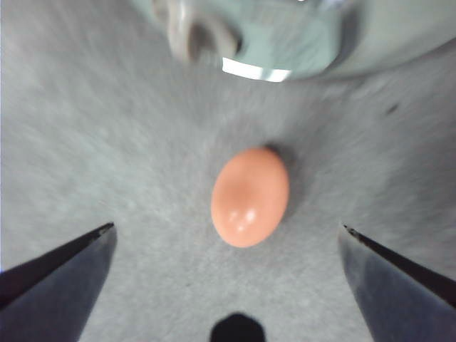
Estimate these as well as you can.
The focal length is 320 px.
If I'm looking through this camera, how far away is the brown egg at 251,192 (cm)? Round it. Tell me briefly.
The range from the camera to the brown egg at 251,192 is 18 centimetres.
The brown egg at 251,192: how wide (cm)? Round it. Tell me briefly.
Width-wise, the brown egg at 251,192 comes in at 4 centimetres.
